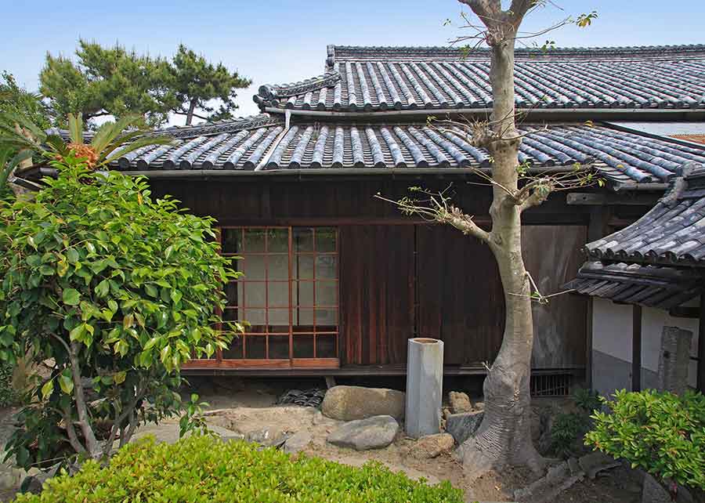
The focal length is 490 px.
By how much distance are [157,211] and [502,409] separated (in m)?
3.83

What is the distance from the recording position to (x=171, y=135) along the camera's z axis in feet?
23.9

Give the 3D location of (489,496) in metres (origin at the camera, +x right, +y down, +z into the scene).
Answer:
(1.31, 2.34, 4.65)

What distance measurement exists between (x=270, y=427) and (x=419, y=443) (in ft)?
6.28

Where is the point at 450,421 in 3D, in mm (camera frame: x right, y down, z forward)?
(1183, 2058, 5895)

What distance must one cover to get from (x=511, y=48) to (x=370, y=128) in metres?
3.87

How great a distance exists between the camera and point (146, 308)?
3.38 m

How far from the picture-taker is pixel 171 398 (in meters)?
4.07

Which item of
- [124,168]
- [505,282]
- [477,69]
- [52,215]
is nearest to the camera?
[52,215]

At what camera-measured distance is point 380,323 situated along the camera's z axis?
23.6ft

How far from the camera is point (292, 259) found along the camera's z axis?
7.29 meters

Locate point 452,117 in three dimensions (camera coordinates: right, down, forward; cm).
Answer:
(180, -241, 876)

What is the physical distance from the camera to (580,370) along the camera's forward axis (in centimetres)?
736

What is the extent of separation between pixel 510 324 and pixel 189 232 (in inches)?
128

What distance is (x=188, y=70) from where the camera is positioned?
837 inches

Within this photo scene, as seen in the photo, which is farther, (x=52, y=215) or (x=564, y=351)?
(x=564, y=351)

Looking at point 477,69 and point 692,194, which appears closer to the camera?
point 692,194

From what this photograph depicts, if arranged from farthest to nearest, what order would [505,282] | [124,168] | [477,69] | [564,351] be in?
[477,69], [564,351], [124,168], [505,282]

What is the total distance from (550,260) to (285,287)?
4251mm

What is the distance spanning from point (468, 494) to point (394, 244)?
352 cm

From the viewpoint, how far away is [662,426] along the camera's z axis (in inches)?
133

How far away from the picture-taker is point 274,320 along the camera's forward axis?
8148 mm

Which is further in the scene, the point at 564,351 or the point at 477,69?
the point at 477,69
